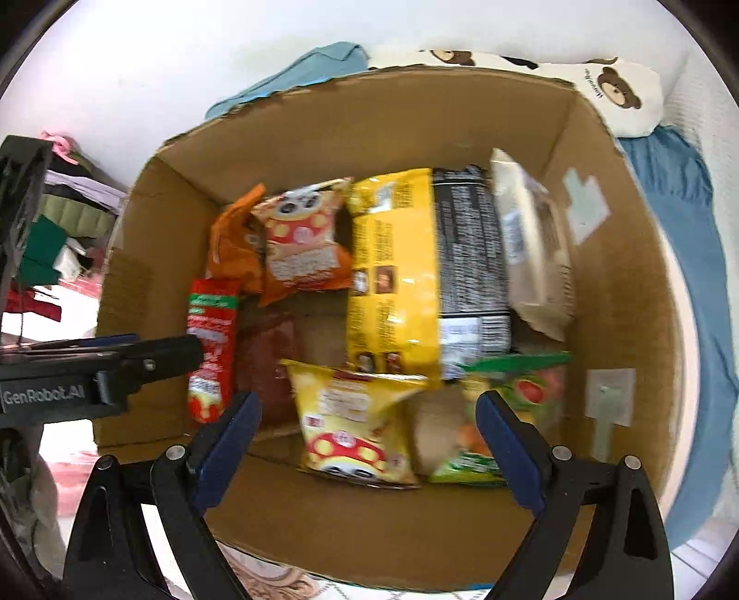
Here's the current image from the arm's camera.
| the point at (230,375) depth from viewpoint (millimeters) | 193 |
| the point at (310,256) depth estimate (millimeters) | 173 |
| straight-line distance the point at (347,479) to the point at (310,256) (millimeters) | 149 |
| the point at (347,479) z distance from camera (millimeters) | 169 |
